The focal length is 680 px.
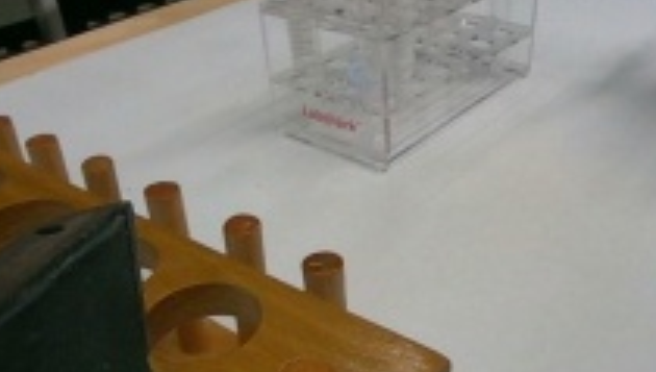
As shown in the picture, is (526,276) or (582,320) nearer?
(582,320)

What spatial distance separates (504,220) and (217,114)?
0.630 feet

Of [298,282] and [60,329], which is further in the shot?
[298,282]

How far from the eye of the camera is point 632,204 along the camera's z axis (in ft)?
0.992

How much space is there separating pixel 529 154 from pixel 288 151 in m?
0.128

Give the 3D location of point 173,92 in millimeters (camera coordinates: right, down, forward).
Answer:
(-96, -59, 447)

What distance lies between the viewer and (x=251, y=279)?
14.3cm

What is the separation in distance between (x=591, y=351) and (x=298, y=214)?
0.145 metres

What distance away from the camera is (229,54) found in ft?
1.624

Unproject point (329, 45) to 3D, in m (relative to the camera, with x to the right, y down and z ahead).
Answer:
(0.002, -0.073, 0.358)

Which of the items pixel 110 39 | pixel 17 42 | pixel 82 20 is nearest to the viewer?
pixel 110 39

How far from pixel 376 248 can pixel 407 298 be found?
0.115ft

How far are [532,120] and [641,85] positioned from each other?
89mm

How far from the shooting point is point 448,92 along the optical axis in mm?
411

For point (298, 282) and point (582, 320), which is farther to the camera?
point (298, 282)

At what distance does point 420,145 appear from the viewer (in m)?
0.366

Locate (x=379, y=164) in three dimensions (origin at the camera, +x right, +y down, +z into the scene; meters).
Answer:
(0.027, -0.011, 0.345)

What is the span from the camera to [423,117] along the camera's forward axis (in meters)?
0.387

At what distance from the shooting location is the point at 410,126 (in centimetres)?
37.6

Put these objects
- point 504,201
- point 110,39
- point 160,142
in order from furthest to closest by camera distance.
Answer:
point 110,39
point 160,142
point 504,201

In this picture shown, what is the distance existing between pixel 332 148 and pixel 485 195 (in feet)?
0.290

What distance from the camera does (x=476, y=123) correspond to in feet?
1.255

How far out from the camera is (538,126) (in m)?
0.375
